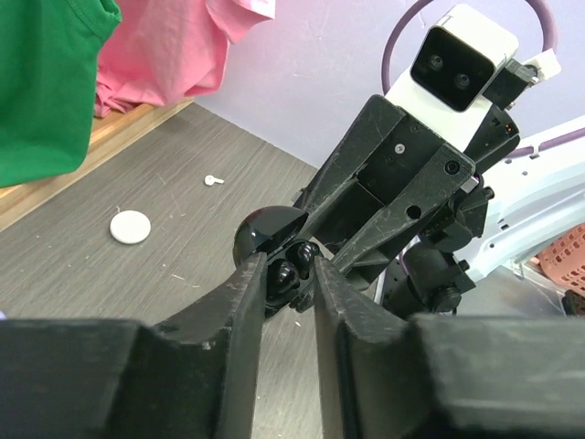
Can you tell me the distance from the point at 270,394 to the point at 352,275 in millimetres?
255

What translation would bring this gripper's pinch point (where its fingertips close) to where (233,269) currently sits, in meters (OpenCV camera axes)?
(-0.082, 0.052, 0.362)

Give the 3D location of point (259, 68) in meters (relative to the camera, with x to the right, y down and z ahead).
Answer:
(-0.065, -0.298, 0.694)

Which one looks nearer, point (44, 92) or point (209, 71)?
point (44, 92)

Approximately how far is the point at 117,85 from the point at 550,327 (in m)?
0.718

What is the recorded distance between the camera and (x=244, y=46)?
67.7 centimetres

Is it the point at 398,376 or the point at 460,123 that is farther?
the point at 460,123

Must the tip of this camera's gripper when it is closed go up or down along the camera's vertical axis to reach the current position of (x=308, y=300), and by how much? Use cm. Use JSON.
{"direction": "down", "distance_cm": 2.0}

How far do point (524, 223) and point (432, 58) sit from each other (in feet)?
1.014

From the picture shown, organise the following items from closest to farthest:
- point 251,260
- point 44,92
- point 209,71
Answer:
point 251,260 < point 44,92 < point 209,71

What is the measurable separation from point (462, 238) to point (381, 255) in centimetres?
14.5

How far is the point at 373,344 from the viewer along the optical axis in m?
0.058

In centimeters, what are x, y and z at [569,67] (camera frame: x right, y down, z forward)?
(43.5, -24.1, 55.6)

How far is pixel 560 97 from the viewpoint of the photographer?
0.582 m

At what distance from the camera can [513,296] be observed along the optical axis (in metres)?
0.687

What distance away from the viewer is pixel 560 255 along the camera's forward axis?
2.473 ft

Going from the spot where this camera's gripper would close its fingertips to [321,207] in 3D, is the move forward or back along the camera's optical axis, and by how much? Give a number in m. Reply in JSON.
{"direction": "forward", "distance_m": 0.040}

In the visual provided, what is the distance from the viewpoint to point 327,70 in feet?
2.159

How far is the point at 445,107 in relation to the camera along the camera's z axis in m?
0.210

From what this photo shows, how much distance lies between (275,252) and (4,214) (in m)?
0.414

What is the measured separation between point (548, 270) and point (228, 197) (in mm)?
705

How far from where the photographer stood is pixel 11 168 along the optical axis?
41.0 centimetres

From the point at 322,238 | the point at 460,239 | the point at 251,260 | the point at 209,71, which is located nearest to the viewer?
the point at 251,260

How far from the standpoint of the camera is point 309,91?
0.691 metres

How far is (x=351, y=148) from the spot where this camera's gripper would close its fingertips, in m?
0.085

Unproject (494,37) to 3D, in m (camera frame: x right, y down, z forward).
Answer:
(0.102, -0.092, 0.177)
